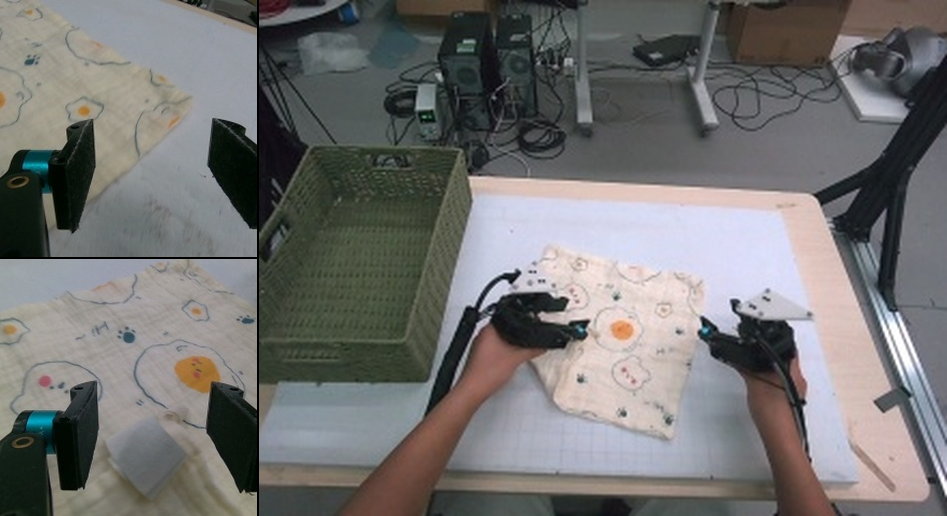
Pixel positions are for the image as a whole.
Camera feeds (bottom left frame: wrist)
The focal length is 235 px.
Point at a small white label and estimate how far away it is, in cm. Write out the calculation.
Location: (147, 455)
Opposite edges: (123, 431), (169, 476)
Span in pixels = sqrt((169 - 123)**2 + (476 - 431)**2) = 64 px
True span ~ 3.8 cm
Depth = focal length * true span / span in pixels = 235 * 3.8 / 64 = 14.0 cm
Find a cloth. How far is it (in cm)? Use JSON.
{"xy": [161, 340], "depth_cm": 19.9}
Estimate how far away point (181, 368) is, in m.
0.183
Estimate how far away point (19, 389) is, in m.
0.155
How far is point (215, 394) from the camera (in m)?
0.103
